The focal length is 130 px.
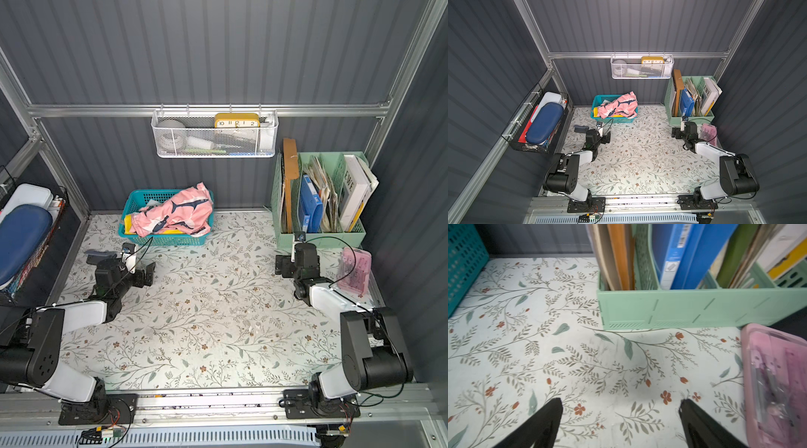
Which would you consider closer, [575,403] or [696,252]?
[696,252]

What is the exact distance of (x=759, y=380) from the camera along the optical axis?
0.19 meters

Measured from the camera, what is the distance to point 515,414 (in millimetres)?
177

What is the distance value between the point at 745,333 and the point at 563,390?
325 mm

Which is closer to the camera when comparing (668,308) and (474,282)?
(668,308)

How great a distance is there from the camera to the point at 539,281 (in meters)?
0.29

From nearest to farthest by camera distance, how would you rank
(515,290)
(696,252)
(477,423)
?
1. (696,252)
2. (477,423)
3. (515,290)

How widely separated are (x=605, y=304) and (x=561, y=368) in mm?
123

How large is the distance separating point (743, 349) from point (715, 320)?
2.73 inches

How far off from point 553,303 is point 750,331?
379mm

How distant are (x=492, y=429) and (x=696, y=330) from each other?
1.140 ft

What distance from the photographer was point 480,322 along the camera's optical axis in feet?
0.79

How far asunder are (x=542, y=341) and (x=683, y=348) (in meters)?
0.25

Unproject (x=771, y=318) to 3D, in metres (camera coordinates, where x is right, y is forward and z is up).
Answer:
(0.262, 0.220, 0.026)

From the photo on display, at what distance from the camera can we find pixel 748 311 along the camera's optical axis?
0.667 feet

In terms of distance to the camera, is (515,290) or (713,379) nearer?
(713,379)

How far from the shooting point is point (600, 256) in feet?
0.48

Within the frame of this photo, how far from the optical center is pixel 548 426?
0.257ft

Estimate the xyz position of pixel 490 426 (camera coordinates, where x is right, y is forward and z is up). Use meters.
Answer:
(-0.179, 0.171, -0.118)

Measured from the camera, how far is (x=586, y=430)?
0.17m

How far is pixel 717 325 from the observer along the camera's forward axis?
23.8cm

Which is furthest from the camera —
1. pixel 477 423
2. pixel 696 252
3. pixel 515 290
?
pixel 515 290

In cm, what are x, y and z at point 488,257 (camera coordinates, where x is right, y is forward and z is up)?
(-33.7, 31.6, 17.8)
